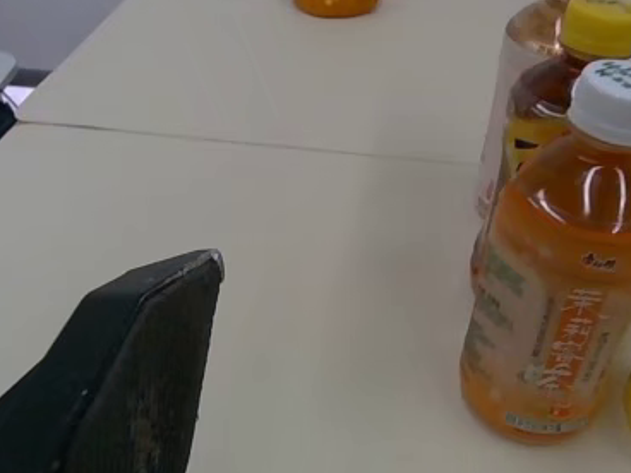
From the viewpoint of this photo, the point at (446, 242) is 37.1 cm away.
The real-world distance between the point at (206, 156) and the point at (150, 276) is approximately 35.5 cm.
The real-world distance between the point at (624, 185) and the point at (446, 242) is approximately 17.1 cm.
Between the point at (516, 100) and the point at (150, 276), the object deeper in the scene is the point at (516, 100).
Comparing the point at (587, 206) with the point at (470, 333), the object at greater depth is the point at (470, 333).
